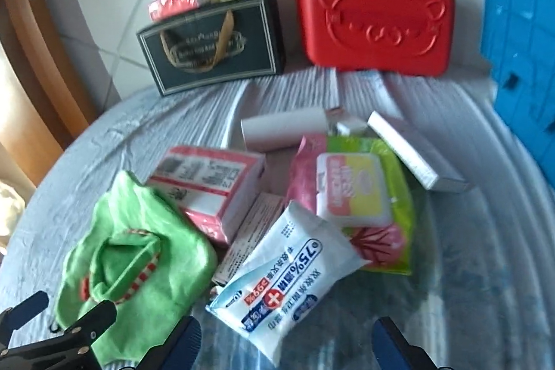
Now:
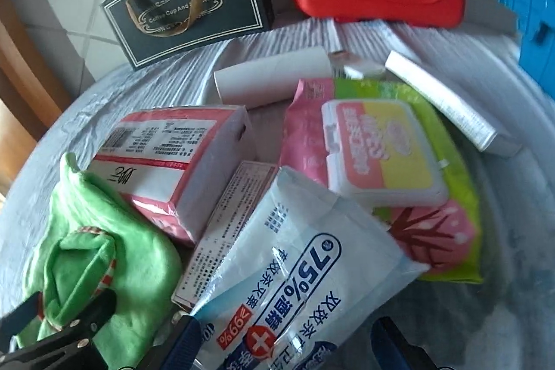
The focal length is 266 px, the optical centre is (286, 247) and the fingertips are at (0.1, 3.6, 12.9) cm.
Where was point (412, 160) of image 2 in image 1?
[371, 197]
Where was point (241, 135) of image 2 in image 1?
[261, 174]
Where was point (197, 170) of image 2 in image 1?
[234, 197]
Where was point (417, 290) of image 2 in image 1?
[372, 282]
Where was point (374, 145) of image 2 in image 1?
[347, 188]
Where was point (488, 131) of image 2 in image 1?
[432, 176]
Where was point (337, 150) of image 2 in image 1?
[323, 191]
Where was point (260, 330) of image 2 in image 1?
[274, 291]
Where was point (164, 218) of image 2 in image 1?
[210, 226]
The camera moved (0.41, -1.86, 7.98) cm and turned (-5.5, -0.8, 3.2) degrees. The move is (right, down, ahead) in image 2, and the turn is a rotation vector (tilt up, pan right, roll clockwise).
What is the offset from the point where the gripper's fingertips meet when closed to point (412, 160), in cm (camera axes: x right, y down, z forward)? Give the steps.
Match in image 1: (371, 197)
Lens distortion: too large to triangulate
Estimated depth ≈ 12.0 cm
Right of the camera ≈ 6.4 cm
Down from the camera ≈ -4.4 cm
From the fingertips = (right, down, depth) - fingertips = (6.4, -4.4, 12.0) - (0.1, 3.6, 12.9) = (6.3, -8.0, -0.9) cm
Between the fingers? no
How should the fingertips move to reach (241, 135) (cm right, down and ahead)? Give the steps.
Match in image 1: (261, 174)
Lens distortion: too large to triangulate
Estimated depth ≈ 16.2 cm
Right of the camera ≈ -3.0 cm
Down from the camera ≈ -7.4 cm
From the fingertips = (right, down, depth) - fingertips = (-3.0, -7.4, 16.2) - (0.1, 3.6, 12.9) = (-3.1, -11.0, 3.3) cm
Between the fingers? no
